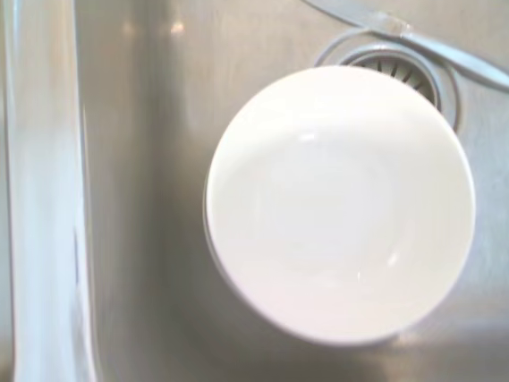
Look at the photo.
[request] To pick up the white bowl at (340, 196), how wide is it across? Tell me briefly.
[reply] The white bowl at (340, 196) is roughly 0.159 metres across.
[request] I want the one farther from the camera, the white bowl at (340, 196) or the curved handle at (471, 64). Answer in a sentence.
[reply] Between the white bowl at (340, 196) and the curved handle at (471, 64), the object deeper in the scene is the curved handle.
